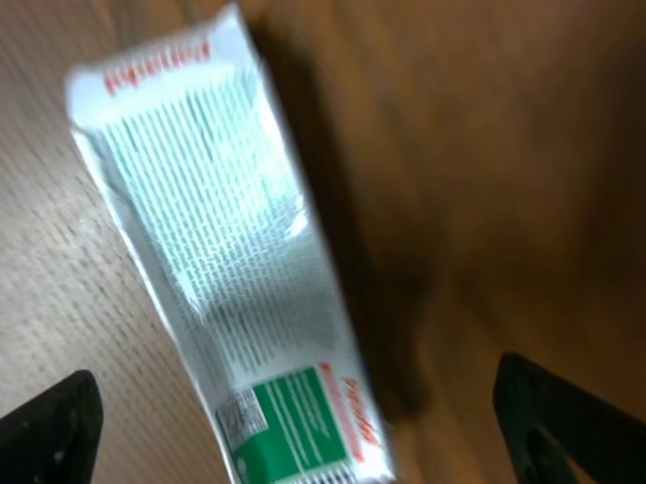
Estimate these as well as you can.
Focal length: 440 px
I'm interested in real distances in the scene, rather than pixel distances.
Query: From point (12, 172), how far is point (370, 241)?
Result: Roughly 12.4 centimetres
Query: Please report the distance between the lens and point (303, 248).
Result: Roughly 12.8 centimetres
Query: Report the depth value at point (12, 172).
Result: Roughly 14.0 centimetres
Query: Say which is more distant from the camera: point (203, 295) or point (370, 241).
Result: Point (370, 241)
